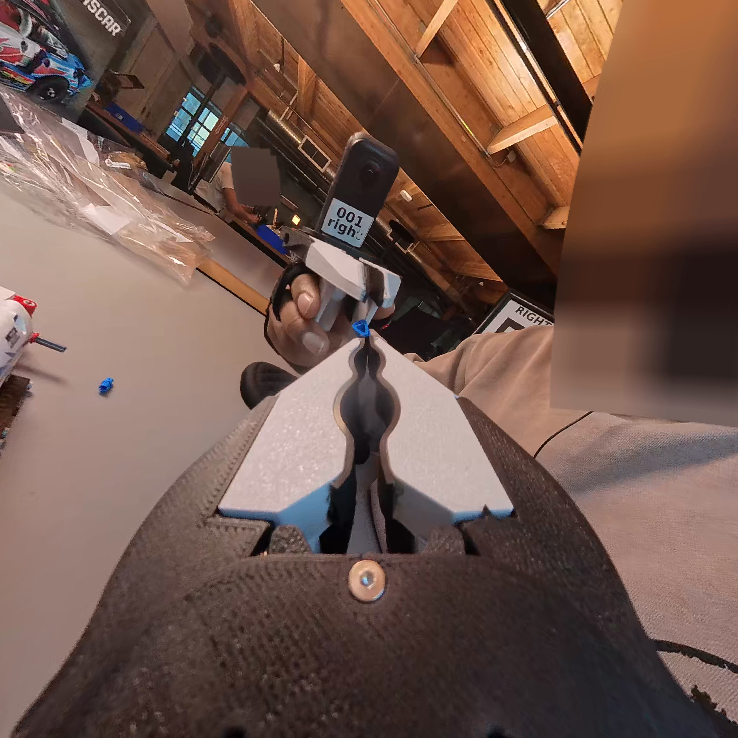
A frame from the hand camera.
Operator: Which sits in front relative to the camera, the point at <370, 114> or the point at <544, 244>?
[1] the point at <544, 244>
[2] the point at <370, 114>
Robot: [2]
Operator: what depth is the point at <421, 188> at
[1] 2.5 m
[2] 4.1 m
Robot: [2]
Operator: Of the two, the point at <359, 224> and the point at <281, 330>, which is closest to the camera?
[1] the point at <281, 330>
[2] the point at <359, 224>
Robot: [1]
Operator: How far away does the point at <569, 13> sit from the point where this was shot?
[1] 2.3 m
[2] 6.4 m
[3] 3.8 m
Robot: [1]
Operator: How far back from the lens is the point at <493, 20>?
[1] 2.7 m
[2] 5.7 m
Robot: [1]
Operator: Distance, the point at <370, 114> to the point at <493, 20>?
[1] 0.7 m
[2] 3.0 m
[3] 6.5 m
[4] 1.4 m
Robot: [4]
